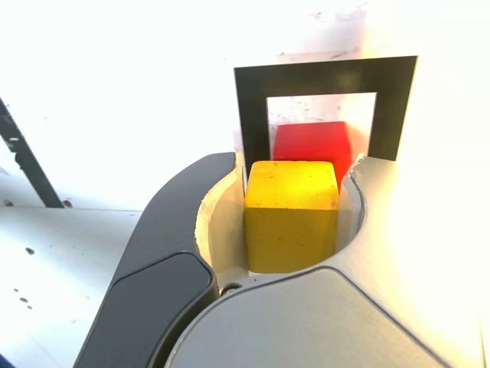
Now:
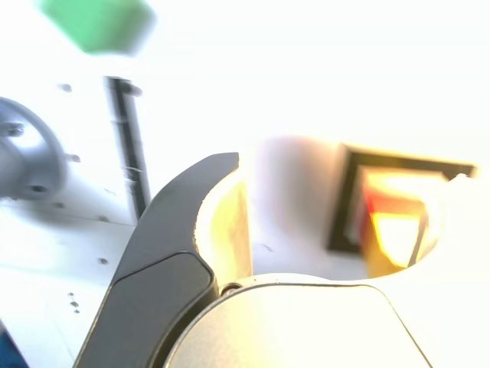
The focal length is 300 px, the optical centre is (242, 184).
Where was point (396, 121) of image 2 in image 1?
[285, 12]
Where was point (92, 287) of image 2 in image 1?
[30, 280]
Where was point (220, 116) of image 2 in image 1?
[72, 50]
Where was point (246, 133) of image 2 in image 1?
[110, 67]
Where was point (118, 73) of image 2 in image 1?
out of view
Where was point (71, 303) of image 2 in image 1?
[20, 299]
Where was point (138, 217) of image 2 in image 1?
[41, 195]
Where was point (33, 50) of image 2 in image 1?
out of view
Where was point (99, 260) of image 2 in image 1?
[27, 250]
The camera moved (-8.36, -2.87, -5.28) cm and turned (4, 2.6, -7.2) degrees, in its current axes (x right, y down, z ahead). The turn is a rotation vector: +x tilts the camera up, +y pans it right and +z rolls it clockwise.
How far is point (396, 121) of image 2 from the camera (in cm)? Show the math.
Match in image 1: (285, 12)
Lens distortion: small
With the camera's turn undone = (285, 12) rotated by (-4, -2.6, 7.2) degrees = (289, 45)
Parallax in x = 289 - 396 = -107 px
Pixels from centre = 289 - 242 = 47 px
Depth = (focal length * move right - pixels from centre * move ahead) / parallax = (300 * (-8.36) - 47 * (-5.28)) / (-107) = (-2508 - (-248.16)) / (-107) = -2259.84 / (-107) = 21.1 cm
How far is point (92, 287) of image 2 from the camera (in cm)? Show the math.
Match in image 1: (30, 280)
Lens distortion: small
With the camera's turn undone = (30, 280) rotated by (-4, -2.6, 7.2) degrees = (-9, 277)
Parallax in x = -9 - 92 = -101 px
Pixels from centre = -9 - 242 = -251 px
Depth = (focal length * move right - pixels from centre * move ahead) / parallax = (300 * (-8.36) - (-251) * (-5.28)) / (-101) = (-2508 - 1325.28) / (-101) = -3833.28 / (-101) = 38.0 cm
